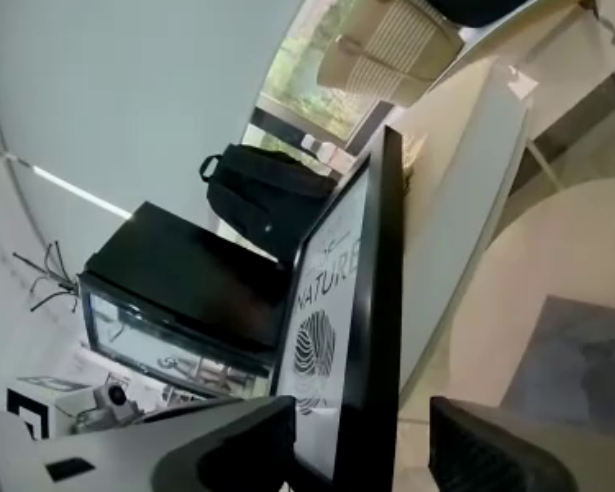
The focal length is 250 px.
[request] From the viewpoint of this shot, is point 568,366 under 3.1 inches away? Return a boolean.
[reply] false
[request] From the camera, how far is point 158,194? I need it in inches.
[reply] 49.3 inches
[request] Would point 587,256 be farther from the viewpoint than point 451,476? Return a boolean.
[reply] true
